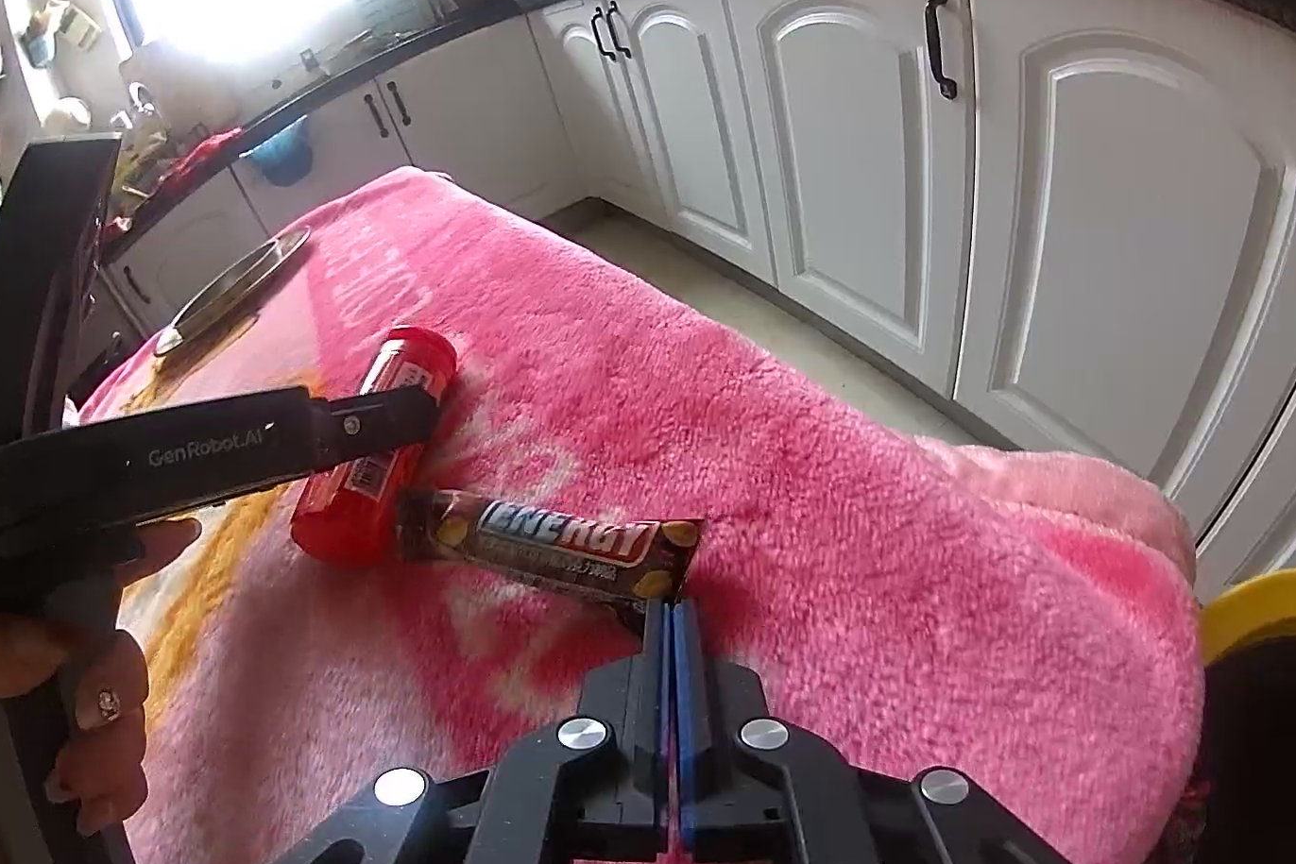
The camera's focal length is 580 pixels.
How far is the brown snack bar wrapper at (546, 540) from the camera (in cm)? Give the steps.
Physical span: about 1.9 cm
Edges: (541, 587), (551, 509)
Span in the image = sqrt((551 - 541)^2 + (587 - 509)^2) = 79 px
Distance from the camera = focal length * physical span / span in the image = 580 * 1.9 / 79 = 13.9 cm
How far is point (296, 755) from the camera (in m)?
0.120
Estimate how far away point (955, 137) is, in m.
0.479
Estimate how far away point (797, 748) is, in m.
0.076
